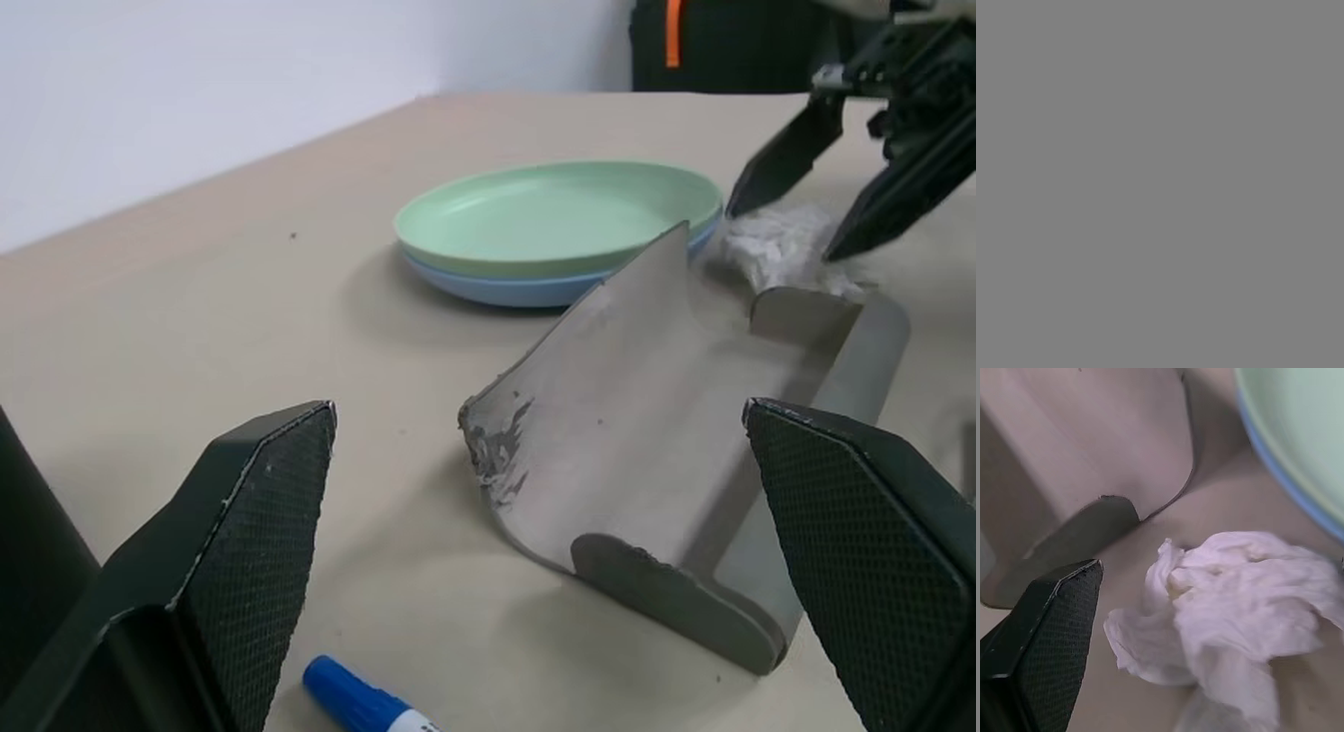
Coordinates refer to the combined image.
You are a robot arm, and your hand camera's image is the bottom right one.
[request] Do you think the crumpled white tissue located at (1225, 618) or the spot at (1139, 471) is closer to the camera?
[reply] The crumpled white tissue located at (1225, 618) is closest.
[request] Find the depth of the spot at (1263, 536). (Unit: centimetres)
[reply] It's roughly 10.7 centimetres from the lens.
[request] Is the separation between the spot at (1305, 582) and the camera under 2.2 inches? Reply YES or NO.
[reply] NO
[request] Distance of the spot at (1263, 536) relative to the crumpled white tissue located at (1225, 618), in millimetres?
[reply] About 30 millimetres, straight-line.
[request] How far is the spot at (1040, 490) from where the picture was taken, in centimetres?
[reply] The spot at (1040, 490) sits about 15.3 centimetres away.
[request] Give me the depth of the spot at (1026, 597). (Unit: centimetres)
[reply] Somewhere near 7.2 centimetres.
